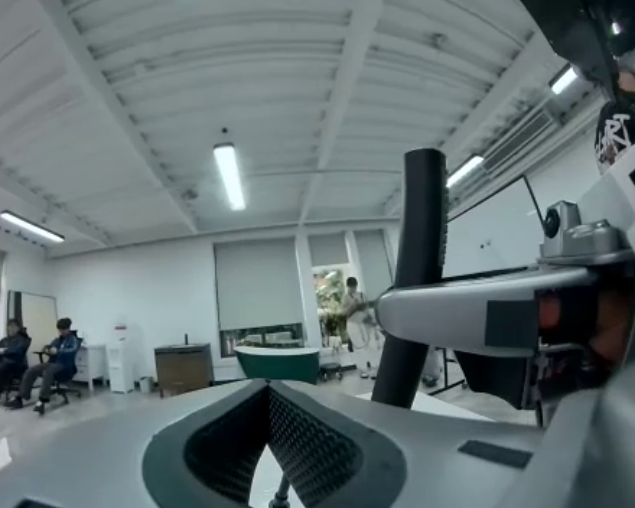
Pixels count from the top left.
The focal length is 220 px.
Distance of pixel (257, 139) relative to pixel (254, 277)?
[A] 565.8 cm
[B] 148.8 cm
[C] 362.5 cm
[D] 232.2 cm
D
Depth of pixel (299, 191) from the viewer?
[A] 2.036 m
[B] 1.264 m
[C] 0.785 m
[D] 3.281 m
D
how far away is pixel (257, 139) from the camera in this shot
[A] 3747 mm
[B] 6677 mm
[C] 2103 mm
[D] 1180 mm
C
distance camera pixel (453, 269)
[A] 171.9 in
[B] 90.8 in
A
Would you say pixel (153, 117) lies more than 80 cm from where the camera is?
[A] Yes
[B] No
A
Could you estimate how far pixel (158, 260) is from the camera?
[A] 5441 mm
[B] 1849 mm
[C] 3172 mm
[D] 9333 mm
C
